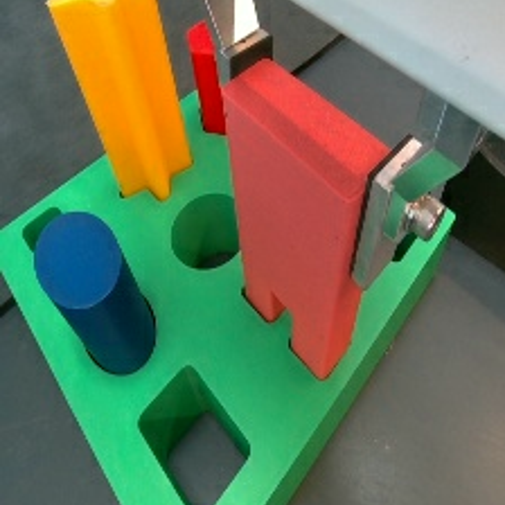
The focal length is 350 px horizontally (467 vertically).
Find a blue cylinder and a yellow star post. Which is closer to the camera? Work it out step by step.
Blue cylinder: at (91, 285), depth ≈ 15.7 cm
Yellow star post: at (127, 82), depth ≈ 20.1 cm
Compare the depths: 15.7 < 20.1
Closer: blue cylinder
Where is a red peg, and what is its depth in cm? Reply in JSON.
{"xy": [208, 75], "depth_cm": 25.7}
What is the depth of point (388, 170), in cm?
10.8
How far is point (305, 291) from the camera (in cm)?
15.7
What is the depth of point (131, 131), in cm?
22.6
